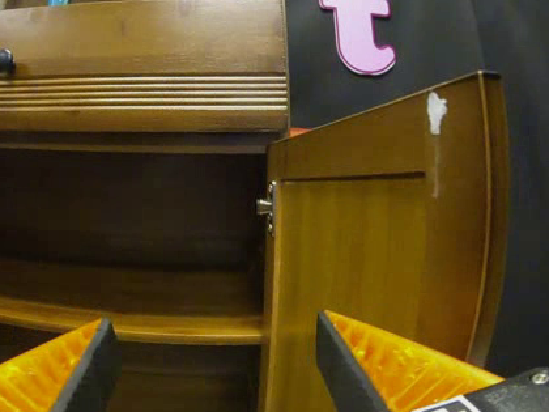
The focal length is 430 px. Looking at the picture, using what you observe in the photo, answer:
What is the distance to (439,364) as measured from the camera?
0.111 m

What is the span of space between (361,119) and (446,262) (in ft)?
0.324

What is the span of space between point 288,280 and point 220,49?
0.852ft

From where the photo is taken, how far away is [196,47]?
1.258ft

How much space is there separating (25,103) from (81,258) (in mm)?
514

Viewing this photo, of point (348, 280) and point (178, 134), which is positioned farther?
point (178, 134)

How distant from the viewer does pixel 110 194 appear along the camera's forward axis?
79.4cm

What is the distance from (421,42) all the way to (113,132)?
0.947m

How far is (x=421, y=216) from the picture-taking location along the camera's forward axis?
16.3cm

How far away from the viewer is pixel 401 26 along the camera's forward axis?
101.3 cm

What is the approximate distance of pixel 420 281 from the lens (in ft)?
0.533

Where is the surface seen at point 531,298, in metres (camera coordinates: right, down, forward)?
(0.664, 0.304, 0.921)

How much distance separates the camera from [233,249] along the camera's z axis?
0.836m

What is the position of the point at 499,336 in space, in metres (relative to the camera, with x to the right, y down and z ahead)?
(0.622, 0.434, 0.991)

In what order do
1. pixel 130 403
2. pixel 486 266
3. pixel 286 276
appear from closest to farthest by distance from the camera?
pixel 486 266, pixel 286 276, pixel 130 403

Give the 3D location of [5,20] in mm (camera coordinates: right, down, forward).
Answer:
(-299, -225, 353)

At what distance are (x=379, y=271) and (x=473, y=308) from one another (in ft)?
0.244

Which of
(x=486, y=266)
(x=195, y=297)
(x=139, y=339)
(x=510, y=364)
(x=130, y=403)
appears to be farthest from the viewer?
(x=510, y=364)

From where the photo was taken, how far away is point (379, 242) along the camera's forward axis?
0.658 ft

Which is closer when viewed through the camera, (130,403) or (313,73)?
(130,403)

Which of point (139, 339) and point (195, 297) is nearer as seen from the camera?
point (139, 339)

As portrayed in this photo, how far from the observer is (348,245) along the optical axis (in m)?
0.241

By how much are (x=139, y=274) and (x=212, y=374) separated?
1.191ft
